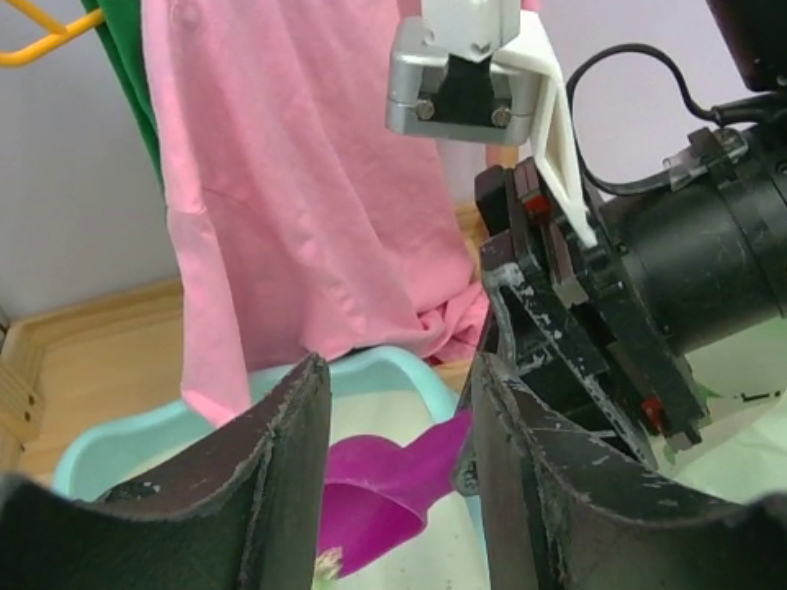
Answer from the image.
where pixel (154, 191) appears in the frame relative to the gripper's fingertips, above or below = above
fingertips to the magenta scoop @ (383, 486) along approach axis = 3 cm
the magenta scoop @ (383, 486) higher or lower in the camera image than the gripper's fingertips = lower
